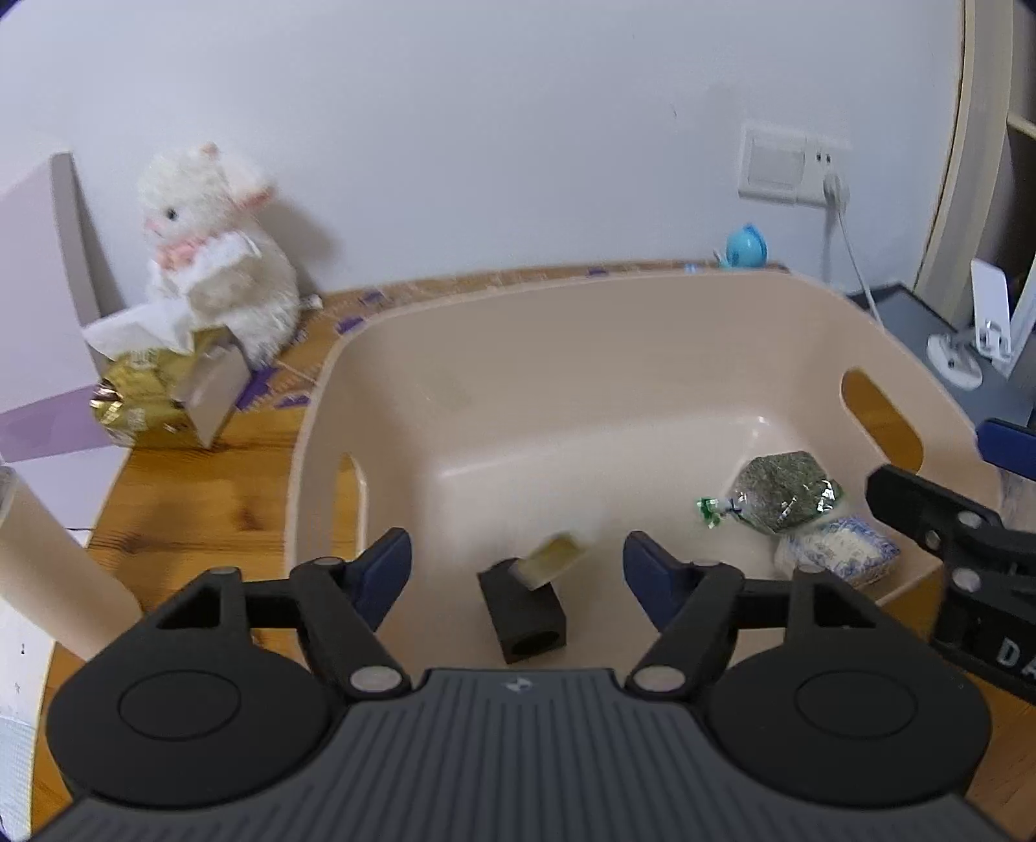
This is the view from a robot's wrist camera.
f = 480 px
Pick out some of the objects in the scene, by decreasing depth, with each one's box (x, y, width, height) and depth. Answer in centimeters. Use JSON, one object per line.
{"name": "white wall socket", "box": [739, 124, 111, 82], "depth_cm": 45.1}
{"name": "small blue figurine", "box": [716, 224, 51, 45], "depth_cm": 44.8}
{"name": "white plush sheep", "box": [139, 143, 161, 226], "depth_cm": 32.8}
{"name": "gold tissue box", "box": [91, 327, 160, 122], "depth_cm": 32.3}
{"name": "beige plastic basket", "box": [286, 271, 713, 406], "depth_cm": 30.3}
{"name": "green wrapped candy bag", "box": [697, 451, 145, 85], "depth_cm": 25.8}
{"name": "black rectangular block", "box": [478, 559, 89, 105], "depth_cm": 20.4}

